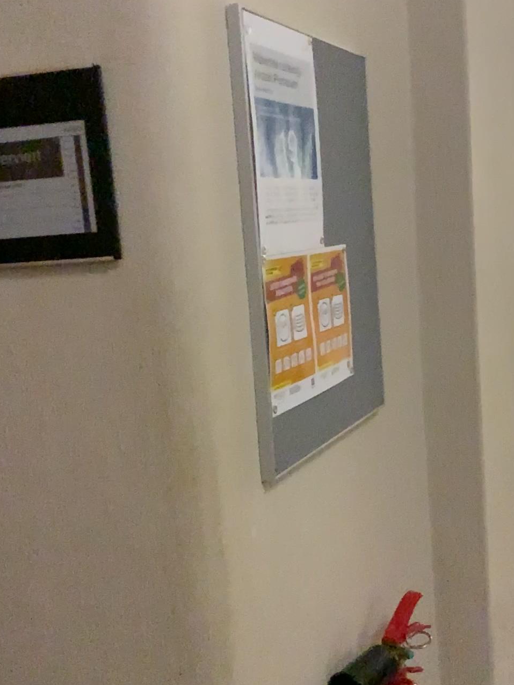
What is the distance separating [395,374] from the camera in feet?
5.33

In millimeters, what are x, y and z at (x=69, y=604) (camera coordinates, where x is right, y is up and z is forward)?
(-230, -321, 1052)

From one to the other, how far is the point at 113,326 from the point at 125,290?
1.8 inches

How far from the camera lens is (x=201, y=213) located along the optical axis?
989 mm

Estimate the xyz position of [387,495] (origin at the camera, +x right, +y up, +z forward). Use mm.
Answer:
(235, -276, 1537)

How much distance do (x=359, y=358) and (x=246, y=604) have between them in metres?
0.46

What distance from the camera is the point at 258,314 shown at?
1.09 m

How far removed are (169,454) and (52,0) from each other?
0.52 metres

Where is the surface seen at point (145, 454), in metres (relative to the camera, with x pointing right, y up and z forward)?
(-0.13, -0.13, 1.00)

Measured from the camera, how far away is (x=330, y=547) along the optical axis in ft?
4.36

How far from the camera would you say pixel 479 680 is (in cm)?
183

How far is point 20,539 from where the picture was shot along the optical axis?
1051 millimetres

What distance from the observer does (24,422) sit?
1.03 metres

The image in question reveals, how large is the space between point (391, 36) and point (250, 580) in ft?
3.45

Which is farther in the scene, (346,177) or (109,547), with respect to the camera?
(346,177)

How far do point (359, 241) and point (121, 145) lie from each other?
55cm

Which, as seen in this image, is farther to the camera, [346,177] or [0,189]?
[346,177]

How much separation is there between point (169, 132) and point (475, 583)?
1282 millimetres

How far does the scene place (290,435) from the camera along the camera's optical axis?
1.17 m

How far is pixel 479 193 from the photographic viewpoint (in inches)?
71.8
